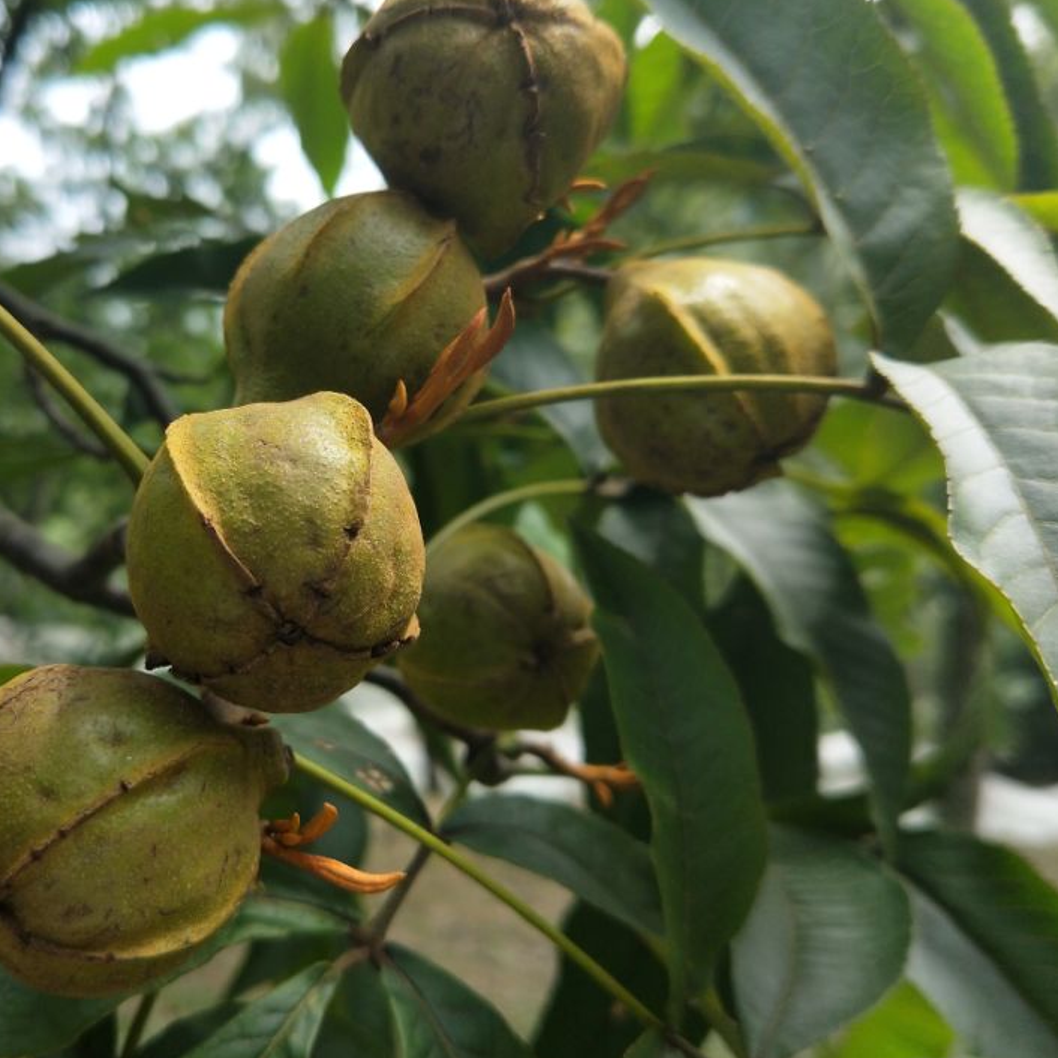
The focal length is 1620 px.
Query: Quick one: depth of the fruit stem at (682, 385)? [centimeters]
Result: 20.5 cm.
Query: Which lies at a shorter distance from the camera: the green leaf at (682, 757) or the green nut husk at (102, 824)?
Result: The green nut husk.
